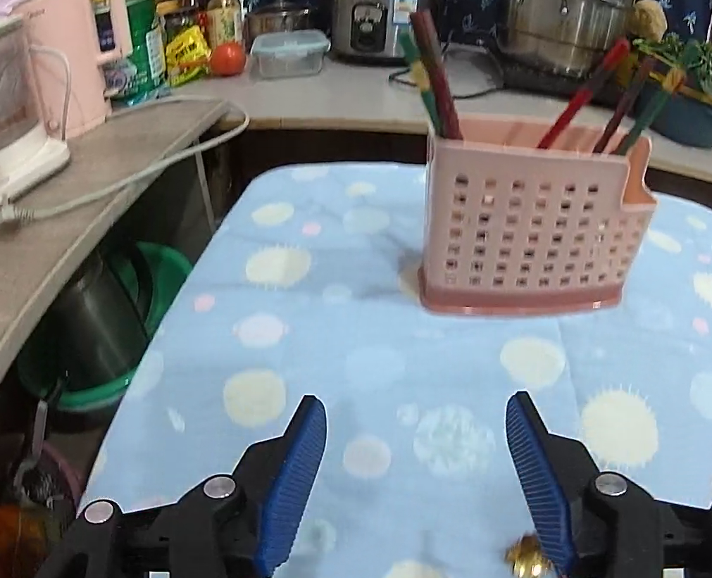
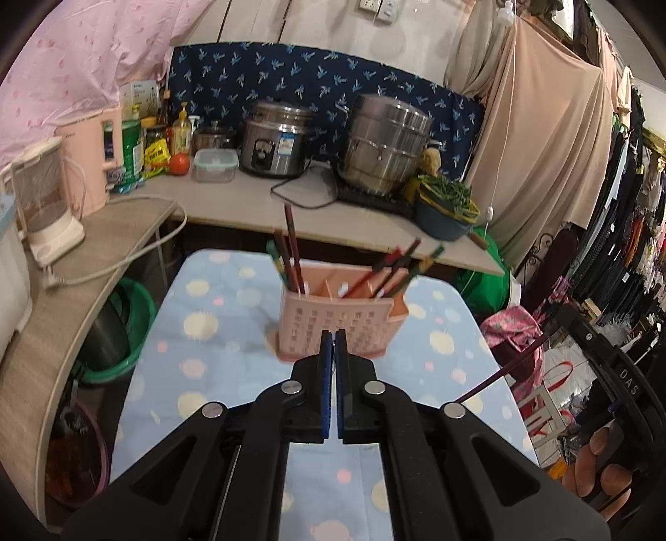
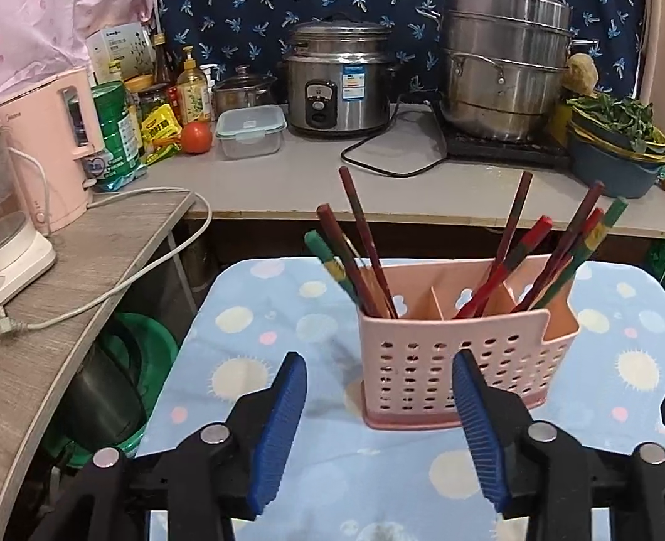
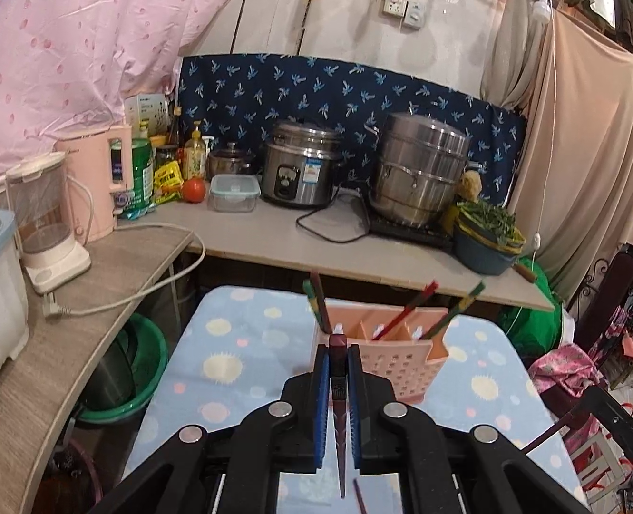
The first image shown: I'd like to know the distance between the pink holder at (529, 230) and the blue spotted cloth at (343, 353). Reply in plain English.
Around 16.1 cm, point to point.
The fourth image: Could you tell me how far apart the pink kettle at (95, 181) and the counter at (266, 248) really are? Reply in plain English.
They're about 43.4 cm apart.
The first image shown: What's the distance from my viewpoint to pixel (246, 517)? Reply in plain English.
That's 7.4 cm.
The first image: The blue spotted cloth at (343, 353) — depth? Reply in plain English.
31.5 cm, roughly.
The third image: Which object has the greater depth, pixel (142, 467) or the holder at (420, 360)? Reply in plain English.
The holder at (420, 360) lies farther out.
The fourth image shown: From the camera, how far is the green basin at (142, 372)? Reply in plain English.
Close to 59.8 cm.
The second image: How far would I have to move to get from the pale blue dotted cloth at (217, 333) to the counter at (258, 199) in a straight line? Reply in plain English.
They're about 43.2 cm apart.
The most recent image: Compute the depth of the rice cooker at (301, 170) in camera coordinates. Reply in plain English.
About 83.4 cm.
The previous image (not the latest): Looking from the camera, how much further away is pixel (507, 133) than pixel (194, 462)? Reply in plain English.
Pixel (507, 133) sits 60.7 cm further back.
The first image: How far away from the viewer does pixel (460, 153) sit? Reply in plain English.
Around 25.3 cm.
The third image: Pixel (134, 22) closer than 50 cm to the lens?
Nope.
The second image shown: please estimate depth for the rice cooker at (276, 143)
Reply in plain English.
72.8 cm or so.
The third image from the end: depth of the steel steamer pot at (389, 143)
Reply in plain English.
Looks like 68.8 cm.
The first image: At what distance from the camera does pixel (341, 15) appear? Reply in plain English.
About 74.2 cm.
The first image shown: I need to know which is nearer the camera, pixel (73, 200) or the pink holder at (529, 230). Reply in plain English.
The pink holder at (529, 230).
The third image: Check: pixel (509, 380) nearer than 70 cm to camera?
Yep.
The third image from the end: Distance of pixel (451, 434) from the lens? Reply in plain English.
Looks like 5.3 cm.
